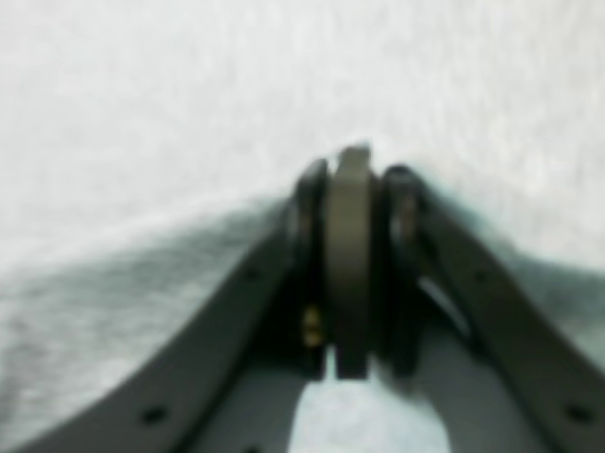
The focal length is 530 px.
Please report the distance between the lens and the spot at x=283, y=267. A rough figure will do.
9 centimeters.
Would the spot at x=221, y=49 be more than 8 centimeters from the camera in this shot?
Yes.
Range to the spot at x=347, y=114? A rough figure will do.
19 centimeters.
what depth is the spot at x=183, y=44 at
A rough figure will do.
21 centimeters.
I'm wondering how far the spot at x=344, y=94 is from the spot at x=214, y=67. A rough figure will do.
5 centimeters.
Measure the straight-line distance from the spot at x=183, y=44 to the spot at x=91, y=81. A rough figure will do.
4 centimeters.
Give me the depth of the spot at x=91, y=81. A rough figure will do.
21 centimeters.
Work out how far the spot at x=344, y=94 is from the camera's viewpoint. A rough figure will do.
19 centimeters.
